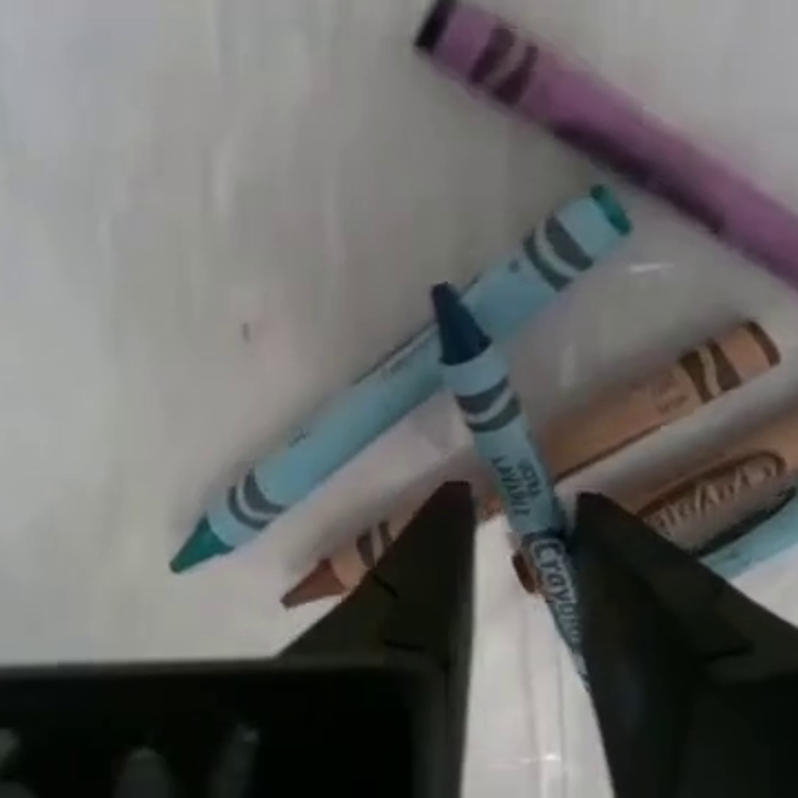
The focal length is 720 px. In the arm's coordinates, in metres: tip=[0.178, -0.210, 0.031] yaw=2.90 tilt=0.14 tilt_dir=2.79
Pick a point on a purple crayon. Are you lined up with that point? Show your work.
Purple crayon: at (499, 63)
Where the gripper would land: (528, 525)
Error right in the picture ≈ -0.006 m
Error up in the picture ≈ 0.065 m
Picture right, in the arm's axes = (cos(yaw), sin(yaw)) = (cos(2.90), sin(2.90)) = (-0.971, 0.239)
Picture up, in the arm's axes = (-sin(yaw), cos(yaw)) = (-0.239, -0.971)
Move = error right × picture right + error up × picture up = -0.006 × (-0.971, 0.239) + 0.065 × (-0.239, -0.971) = (-0.010, -0.065) m
New position = tip + move = (0.178, -0.210) + (-0.010, -0.065) = (0.168, -0.275) m
Distance to move = √((-0.010)² + (-0.065)²) = 0.066 m
Lined up (within 0.02 m)? 0.066 ≥ 0.02, so no
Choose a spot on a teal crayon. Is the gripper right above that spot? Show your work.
Teal crayon: at (584, 231)
Where the gripper would land: (528, 525)
Error right in the picture ≈ 0.007 m
Error up in the picture ≈ 0.044 m
Picture right, in the arm's axes = (cos(yaw), sin(yaw)) = (cos(2.90), sin(2.90)) = (-0.971, 0.239)
Picture up, in the arm's axes = (-sin(yaw), cos(yaw)) = (-0.239, -0.971)
Move = error right × picture right + error up × picture up = 0.007 × (-0.971, 0.239) + 0.044 × (-0.239, -0.971) = (-0.017, -0.041) m
New position = tip + move = (0.178, -0.210) + (-0.017, -0.041) = (0.161, -0.251) m
Distance to move = √((-0.017)² + (-0.041)²) = 0.044 m
Lined up (within 0.02 m)? 0.044 ≥ 0.02, so no
